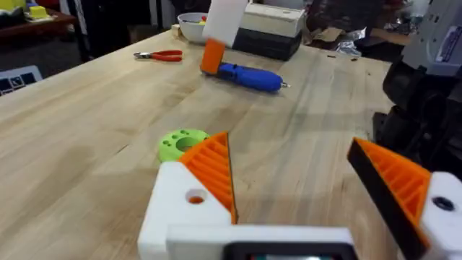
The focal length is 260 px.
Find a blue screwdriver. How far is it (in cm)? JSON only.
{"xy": [258, 79], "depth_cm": 59.8}
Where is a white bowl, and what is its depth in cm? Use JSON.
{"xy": [191, 29], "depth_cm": 80.7}
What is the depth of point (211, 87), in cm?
62.0
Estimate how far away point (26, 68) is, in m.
1.30
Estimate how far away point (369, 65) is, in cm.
81.5
